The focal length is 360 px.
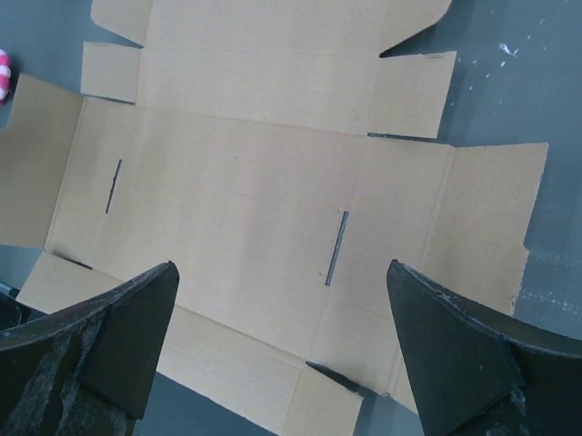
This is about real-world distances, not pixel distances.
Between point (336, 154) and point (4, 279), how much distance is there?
0.443m

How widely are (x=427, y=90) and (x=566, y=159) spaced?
0.100 metres

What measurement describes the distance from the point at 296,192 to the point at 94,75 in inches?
10.49

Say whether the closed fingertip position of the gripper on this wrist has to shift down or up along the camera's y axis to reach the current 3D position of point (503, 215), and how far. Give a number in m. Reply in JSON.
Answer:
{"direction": "up", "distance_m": 0.024}

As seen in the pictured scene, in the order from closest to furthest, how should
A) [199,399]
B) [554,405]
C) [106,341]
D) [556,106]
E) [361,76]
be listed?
[554,405]
[106,341]
[556,106]
[361,76]
[199,399]

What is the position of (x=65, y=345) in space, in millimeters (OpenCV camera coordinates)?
(-47, 26, 74)

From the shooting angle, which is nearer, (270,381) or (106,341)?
(106,341)

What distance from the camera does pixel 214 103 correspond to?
0.334 m

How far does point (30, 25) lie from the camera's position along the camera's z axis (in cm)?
47.3

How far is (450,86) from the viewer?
0.256 meters

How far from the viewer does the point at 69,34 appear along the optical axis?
438mm

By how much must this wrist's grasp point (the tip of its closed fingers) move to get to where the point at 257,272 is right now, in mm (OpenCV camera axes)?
(-24, 23, 148)

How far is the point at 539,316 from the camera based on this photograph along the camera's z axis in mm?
219

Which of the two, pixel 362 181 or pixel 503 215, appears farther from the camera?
pixel 362 181

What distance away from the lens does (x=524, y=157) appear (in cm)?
23.0

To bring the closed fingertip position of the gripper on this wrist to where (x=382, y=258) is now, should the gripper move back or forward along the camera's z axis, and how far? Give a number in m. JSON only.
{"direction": "forward", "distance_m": 0.111}

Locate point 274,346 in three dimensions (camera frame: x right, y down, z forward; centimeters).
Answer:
(-1.4, 10.1, 28.5)

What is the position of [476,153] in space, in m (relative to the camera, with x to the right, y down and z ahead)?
(0.127, -0.047, 0.242)

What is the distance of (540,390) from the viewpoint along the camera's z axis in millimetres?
61

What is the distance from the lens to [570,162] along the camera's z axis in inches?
8.73

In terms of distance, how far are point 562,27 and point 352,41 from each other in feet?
0.464

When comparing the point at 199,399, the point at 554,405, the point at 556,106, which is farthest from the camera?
the point at 199,399

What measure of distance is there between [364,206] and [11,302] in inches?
16.82

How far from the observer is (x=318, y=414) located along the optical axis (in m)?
0.264

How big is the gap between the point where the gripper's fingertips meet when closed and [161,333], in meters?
0.052

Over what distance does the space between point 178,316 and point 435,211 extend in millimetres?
237

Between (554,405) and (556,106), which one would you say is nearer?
(554,405)
